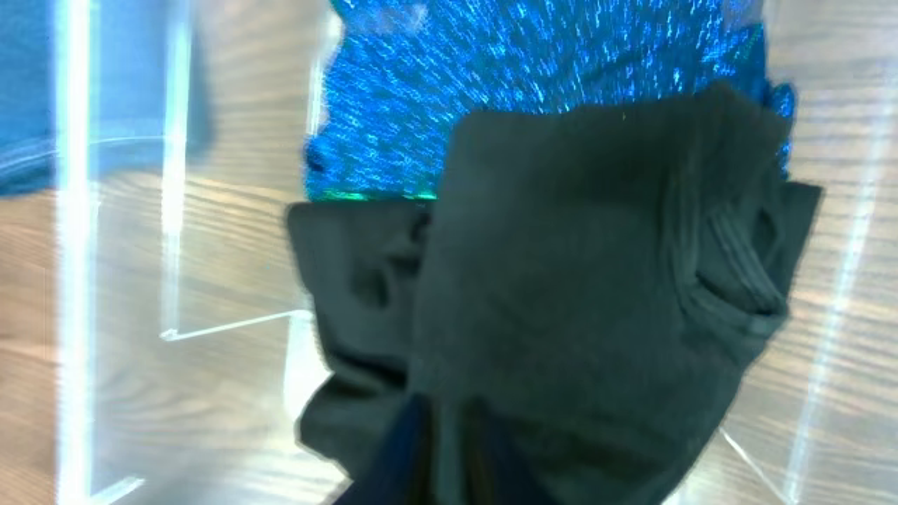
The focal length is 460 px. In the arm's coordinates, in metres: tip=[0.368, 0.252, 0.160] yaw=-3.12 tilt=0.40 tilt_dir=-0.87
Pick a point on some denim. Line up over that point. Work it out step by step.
Denim: pixel (129, 21)
Spot straight below the gripper: (506, 309)
Offset right in the image: about -0.239 m
Offset up in the image: about 0.151 m
Image right, in the arm's axes = (cos(yaw), sin(yaw)) = (cos(-3.12), sin(-3.12)) = (-1.000, -0.022)
Image up, in the arm's axes = (-sin(yaw), cos(yaw)) = (0.022, -1.000)
Move = offset right * image right + offset up * image up = -0.239 * (-1.000, -0.022) + 0.151 * (0.022, -1.000) = (0.242, -0.146) m
Target = tip + move = (0.368, 0.252) + (0.242, -0.146) = (0.610, 0.106) m
Length of the move = sqrt(0.242^2 + (-0.146)^2) = 0.283 m
Lined up before the move (within 0.02 m)? 0.283 >= 0.02, so no
